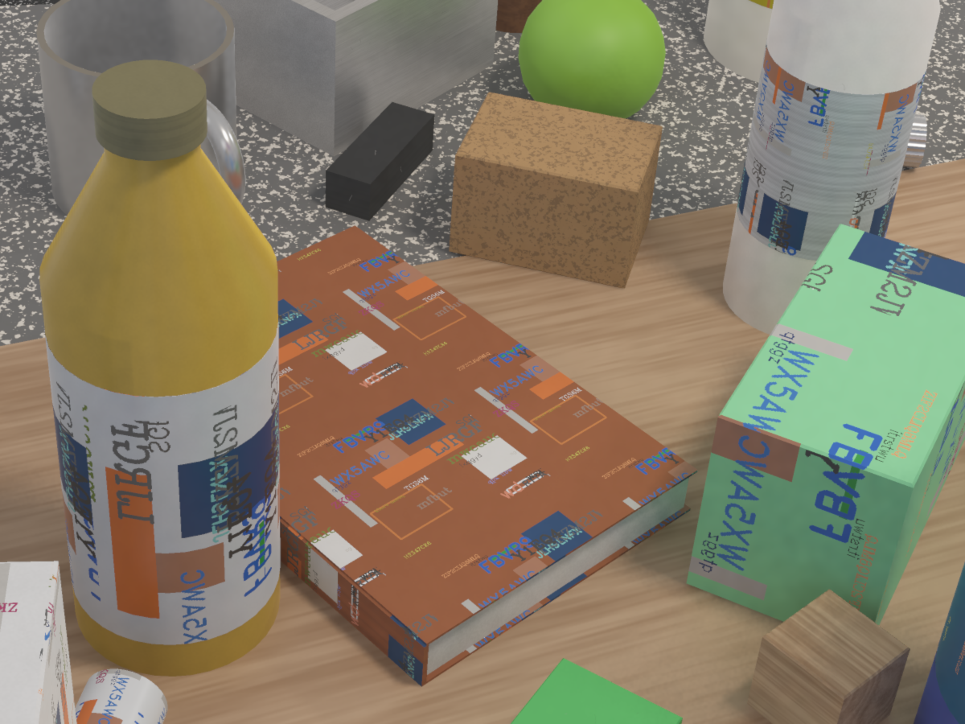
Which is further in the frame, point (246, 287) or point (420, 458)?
point (420, 458)

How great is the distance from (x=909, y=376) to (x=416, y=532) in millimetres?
171

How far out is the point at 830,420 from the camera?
0.60 meters

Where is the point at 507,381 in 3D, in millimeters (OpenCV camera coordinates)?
(9, 7, 691)

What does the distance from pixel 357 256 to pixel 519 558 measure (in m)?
0.17

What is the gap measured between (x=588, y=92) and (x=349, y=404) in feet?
0.75

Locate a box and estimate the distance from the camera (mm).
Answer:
[838,433], 591 mm

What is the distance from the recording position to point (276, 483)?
58.3cm

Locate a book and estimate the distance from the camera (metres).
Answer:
(442, 460), 0.655 metres

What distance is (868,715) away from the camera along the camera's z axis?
589mm

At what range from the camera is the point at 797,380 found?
2.003 feet

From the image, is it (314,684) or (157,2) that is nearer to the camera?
(314,684)

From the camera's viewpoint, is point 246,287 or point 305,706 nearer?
point 246,287

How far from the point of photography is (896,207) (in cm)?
83.1

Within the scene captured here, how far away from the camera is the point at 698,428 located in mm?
707

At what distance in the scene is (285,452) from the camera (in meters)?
0.65

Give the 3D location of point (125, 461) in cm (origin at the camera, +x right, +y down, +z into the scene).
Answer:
(-10.3, 2.9, 54.0)

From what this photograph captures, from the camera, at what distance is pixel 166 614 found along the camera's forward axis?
0.58 meters

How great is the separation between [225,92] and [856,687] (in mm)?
361
